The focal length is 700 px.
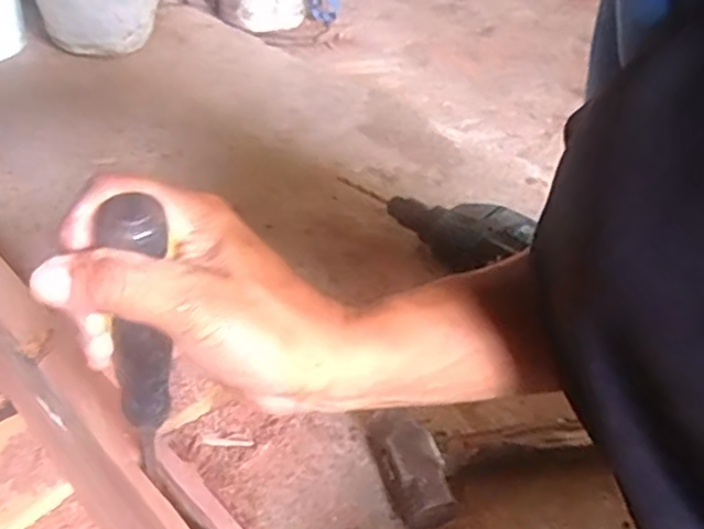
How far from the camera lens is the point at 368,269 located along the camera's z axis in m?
0.754

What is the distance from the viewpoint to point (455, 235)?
0.743 meters

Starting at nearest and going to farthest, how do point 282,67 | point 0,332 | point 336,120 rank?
point 0,332 → point 336,120 → point 282,67

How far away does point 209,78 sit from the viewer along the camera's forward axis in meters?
1.075

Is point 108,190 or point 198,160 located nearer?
point 108,190

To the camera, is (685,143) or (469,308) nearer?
(685,143)

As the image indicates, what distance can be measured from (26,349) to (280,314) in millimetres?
258

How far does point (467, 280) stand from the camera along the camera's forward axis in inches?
12.89

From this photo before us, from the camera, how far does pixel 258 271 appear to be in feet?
0.891

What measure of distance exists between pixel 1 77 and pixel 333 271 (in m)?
0.670

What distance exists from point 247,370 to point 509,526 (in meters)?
0.352

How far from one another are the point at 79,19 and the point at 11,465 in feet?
2.591

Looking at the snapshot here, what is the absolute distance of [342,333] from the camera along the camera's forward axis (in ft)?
0.937

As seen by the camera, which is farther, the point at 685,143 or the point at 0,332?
the point at 0,332

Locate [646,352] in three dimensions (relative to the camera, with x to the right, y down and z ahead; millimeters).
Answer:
(89, 26, 229)

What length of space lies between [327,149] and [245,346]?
2.345ft

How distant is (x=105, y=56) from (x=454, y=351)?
3.192ft

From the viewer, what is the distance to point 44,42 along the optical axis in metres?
1.104

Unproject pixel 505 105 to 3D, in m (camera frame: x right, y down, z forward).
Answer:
(0.253, -0.270, 1.203)

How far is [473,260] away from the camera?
0.726 meters

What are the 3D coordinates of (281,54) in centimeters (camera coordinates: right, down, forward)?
(-12.8, -37.5, 122.5)

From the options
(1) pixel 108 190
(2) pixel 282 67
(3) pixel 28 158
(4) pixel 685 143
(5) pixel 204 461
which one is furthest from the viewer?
(2) pixel 282 67

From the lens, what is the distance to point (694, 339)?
21.8cm
